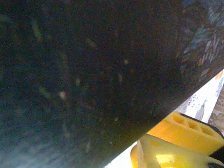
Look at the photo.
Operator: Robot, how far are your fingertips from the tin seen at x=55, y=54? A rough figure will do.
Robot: Approx. 0.07 meters
